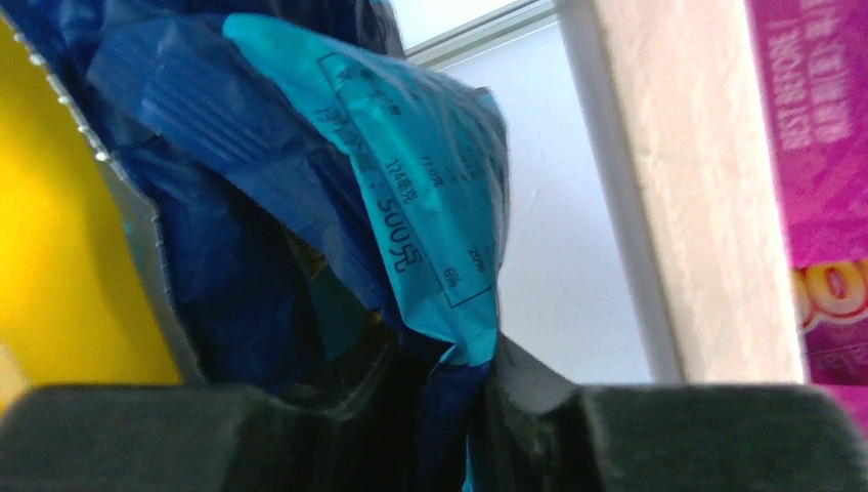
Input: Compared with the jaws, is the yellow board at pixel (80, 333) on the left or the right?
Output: Left, judging by the image.
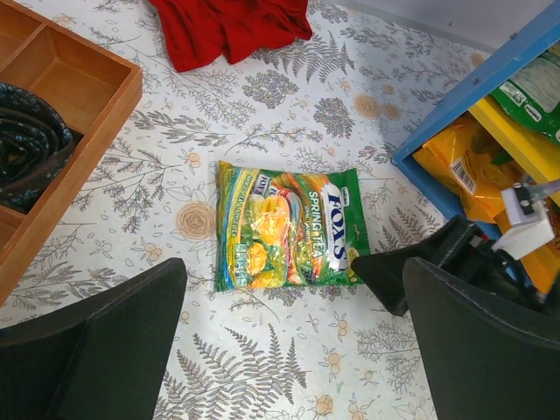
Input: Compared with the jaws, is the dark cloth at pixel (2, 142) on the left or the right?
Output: Left, judging by the image.
